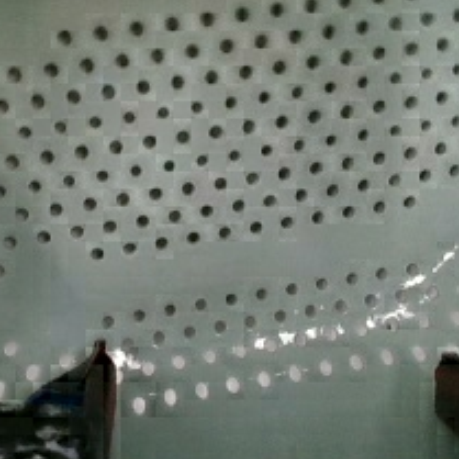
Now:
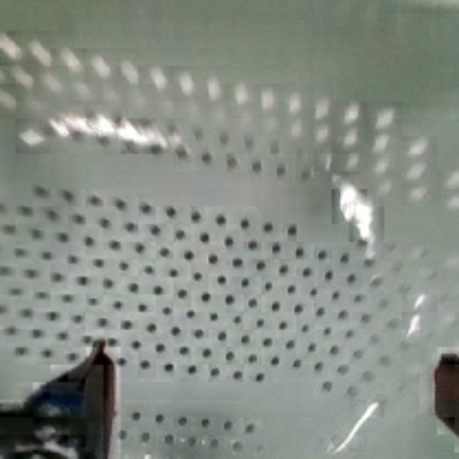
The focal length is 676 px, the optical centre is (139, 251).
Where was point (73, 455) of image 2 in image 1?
on the gripper
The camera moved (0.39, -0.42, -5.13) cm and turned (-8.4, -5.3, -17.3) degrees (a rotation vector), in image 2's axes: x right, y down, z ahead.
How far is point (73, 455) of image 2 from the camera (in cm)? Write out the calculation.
Match in image 1: it moves with the camera, so can't triangulate
Estimated depth ≈ 10.8 cm
